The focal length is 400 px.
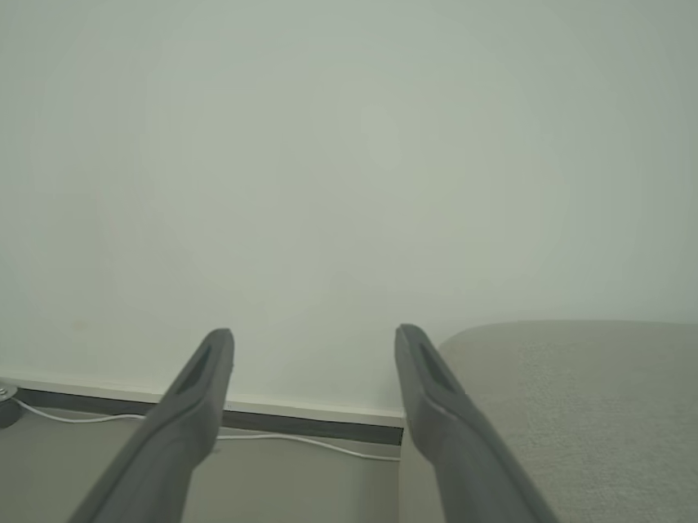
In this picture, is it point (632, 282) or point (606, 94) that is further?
point (632, 282)

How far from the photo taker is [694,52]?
18.43 inches

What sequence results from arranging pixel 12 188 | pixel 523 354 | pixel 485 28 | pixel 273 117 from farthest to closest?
1. pixel 12 188
2. pixel 273 117
3. pixel 485 28
4. pixel 523 354

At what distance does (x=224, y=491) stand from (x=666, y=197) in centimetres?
74.8

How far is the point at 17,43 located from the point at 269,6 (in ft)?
1.141

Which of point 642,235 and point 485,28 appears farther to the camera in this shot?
point 642,235

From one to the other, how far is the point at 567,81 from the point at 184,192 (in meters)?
0.497

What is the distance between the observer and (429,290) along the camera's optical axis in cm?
60.8

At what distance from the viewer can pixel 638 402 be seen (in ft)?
1.006

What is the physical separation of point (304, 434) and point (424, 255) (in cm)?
41.0

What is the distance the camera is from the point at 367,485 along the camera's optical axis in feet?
2.127

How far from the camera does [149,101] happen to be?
0.530m

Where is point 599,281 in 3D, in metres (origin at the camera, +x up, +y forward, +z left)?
(-0.029, 0.584, -0.341)

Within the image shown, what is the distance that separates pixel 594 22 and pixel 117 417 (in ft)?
3.139

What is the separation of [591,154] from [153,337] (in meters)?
0.708

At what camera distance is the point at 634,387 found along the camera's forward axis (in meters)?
0.324

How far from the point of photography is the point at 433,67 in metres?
0.494

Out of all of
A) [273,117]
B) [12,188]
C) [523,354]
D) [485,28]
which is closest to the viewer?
[523,354]

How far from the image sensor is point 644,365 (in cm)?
35.5

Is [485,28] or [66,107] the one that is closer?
[485,28]

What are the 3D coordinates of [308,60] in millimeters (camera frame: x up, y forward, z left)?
(237, 500, 49)

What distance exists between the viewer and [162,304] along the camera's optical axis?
2.150 feet

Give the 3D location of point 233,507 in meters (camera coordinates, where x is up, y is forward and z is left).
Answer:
(-0.388, 0.586, 0.180)
